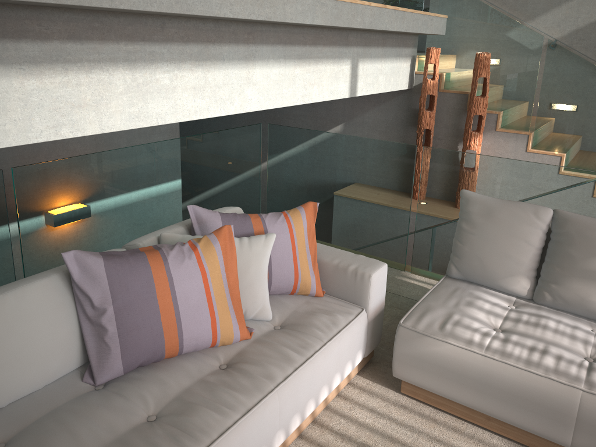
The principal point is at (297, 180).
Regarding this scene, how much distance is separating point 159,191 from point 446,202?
2009mm

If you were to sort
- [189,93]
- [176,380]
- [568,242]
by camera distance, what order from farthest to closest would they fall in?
[189,93]
[568,242]
[176,380]

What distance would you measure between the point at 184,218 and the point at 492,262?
2.16 meters

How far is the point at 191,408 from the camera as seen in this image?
181 cm

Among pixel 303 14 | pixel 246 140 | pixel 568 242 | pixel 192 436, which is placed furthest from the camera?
pixel 246 140

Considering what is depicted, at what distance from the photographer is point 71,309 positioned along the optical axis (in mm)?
2017

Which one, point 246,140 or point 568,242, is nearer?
point 568,242

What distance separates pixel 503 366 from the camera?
218 cm

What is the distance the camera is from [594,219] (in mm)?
2583

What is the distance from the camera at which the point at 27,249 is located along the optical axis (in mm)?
2836

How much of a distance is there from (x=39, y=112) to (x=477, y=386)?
2.25 m

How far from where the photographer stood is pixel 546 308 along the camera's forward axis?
2.64m

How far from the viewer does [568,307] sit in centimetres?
257

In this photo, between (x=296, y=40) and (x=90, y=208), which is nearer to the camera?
(x=90, y=208)

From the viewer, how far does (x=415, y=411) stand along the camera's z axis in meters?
2.43

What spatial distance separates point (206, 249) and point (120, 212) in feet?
4.50

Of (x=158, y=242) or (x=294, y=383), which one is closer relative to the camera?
(x=294, y=383)

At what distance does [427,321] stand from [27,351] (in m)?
1.70

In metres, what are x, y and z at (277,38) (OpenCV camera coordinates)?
(-0.14, -0.97, 3.52)

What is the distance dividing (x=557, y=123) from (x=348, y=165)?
95.5 inches

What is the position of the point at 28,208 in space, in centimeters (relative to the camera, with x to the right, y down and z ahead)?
(-147, 15, 280)

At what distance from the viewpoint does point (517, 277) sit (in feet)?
8.88

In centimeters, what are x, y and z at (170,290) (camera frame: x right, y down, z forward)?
(-50, 43, 202)
